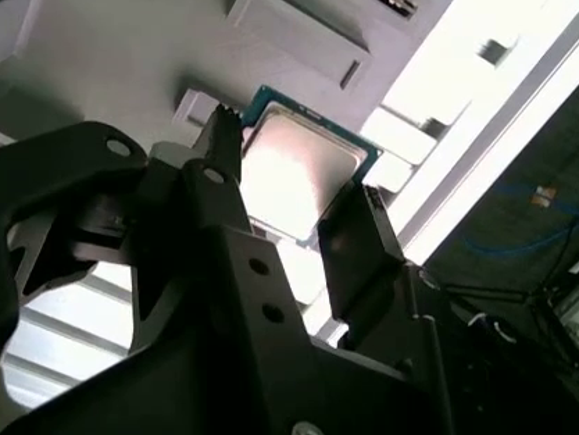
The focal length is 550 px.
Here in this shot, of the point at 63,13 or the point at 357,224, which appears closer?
the point at 357,224

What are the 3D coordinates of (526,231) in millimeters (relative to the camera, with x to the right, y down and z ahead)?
(560, 33, 1337)

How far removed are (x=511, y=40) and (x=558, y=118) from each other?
42.16 inches

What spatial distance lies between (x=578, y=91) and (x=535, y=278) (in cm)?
48.2

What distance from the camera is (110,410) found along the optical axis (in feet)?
0.205

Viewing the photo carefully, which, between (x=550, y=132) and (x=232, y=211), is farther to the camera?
(x=550, y=132)

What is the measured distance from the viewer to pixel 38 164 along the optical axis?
91mm

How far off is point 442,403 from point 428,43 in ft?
0.610

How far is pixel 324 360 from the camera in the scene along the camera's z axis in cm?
8.5

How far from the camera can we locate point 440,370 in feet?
0.295

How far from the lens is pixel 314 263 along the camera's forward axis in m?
0.292

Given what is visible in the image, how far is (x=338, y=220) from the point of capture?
15.6 centimetres

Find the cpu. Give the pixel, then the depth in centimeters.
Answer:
(297, 170), 15.0 centimeters

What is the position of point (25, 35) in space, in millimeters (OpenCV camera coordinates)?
(-108, -74, 215)

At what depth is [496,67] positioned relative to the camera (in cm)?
24.3

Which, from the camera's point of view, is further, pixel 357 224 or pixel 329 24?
pixel 329 24

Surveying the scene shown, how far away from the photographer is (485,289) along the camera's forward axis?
1403 mm

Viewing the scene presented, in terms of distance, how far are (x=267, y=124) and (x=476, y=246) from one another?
1.306 m
